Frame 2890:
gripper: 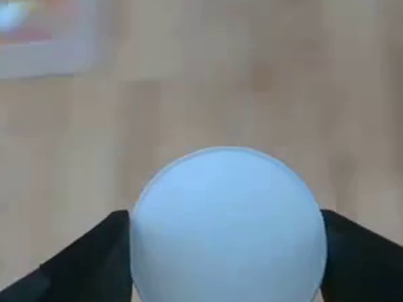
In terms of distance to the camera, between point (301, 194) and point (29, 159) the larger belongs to point (29, 159).
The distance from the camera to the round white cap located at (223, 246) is 96mm.
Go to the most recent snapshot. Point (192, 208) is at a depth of 99mm.
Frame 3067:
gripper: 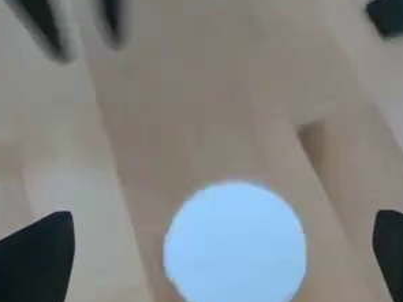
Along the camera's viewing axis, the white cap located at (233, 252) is 137mm out.
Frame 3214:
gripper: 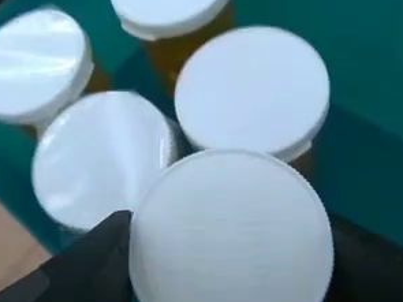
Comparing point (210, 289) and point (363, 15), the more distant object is point (363, 15).
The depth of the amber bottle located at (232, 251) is 90mm.
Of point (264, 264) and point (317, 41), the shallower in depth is point (264, 264).
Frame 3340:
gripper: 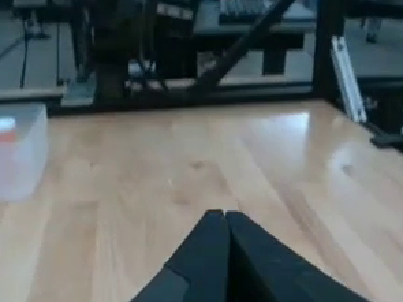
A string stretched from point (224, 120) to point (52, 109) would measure 272mm.
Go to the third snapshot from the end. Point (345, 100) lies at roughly 228mm from the camera.
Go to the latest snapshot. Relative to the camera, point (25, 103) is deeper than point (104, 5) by 232mm.
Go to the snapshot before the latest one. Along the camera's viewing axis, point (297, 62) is 129mm out.
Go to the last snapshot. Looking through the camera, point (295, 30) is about 983mm away.
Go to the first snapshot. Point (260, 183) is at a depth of 99mm.
